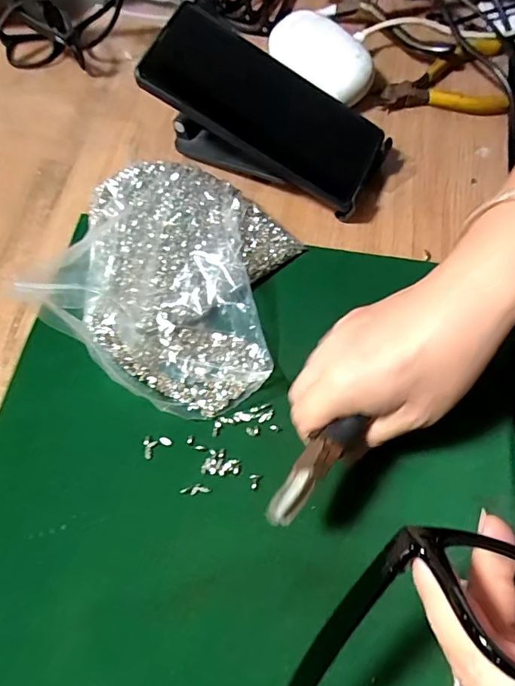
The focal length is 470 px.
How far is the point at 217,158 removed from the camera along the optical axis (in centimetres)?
37.4

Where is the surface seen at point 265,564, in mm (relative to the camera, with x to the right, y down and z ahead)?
(4, 121, 250)

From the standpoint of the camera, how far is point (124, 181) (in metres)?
0.329

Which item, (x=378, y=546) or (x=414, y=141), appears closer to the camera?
(x=378, y=546)

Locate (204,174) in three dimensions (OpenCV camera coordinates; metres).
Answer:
(-0.036, -0.115, 0.339)

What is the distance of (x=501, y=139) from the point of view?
379 millimetres

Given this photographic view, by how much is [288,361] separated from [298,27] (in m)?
0.282

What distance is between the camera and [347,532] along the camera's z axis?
256mm

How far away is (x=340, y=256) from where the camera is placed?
0.339 m

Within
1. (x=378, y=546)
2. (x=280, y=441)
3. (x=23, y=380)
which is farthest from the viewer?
(x=23, y=380)

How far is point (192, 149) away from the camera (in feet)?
1.263

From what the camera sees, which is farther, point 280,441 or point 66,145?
point 66,145

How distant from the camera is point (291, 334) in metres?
0.313

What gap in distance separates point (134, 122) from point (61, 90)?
0.080 metres

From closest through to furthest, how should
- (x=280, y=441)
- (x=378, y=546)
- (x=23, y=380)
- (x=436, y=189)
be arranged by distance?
1. (x=378, y=546)
2. (x=280, y=441)
3. (x=23, y=380)
4. (x=436, y=189)

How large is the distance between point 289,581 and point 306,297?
0.178 metres

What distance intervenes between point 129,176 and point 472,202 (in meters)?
0.244

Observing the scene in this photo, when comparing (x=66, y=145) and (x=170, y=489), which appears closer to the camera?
(x=170, y=489)

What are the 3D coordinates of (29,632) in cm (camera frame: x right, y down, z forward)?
(-12.1, 15.3, 24.3)

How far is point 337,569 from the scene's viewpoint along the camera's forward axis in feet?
0.806

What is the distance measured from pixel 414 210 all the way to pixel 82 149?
267 millimetres

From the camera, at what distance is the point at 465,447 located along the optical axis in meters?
0.272

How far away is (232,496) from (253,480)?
0.59 inches
